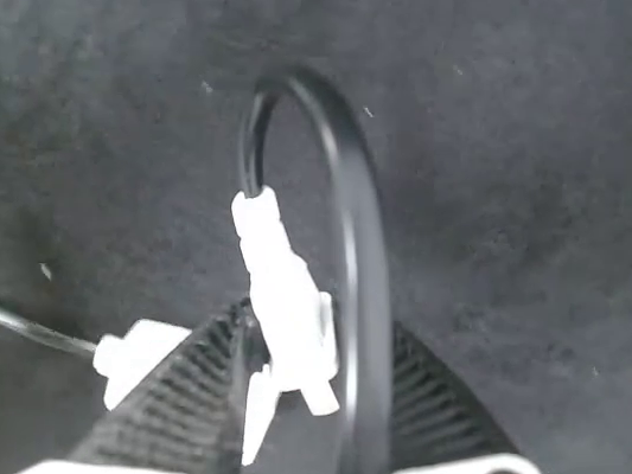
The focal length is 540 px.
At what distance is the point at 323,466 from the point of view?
0.192 metres

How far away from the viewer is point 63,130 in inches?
5.81

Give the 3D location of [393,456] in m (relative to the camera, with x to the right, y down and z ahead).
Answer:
(0.012, 0.033, 0.081)

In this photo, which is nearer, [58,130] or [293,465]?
[58,130]

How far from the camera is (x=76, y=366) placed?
0.182 m

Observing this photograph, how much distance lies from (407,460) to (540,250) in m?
0.089

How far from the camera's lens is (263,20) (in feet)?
0.428

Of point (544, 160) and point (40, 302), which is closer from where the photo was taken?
point (544, 160)

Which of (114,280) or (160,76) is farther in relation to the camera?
(114,280)

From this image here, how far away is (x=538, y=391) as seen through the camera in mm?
170

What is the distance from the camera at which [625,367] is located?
0.536ft

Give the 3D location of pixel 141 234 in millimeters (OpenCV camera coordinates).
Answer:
(-51, -1, 159)

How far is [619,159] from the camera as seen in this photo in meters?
0.137

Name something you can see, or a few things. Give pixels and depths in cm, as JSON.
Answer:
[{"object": "small white plug", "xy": [282, 287], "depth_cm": 12.2}]

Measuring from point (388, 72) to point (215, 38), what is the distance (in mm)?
43

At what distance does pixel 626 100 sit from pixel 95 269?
0.503ft

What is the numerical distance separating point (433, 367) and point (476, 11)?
0.271ft

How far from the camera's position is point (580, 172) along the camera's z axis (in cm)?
13.9
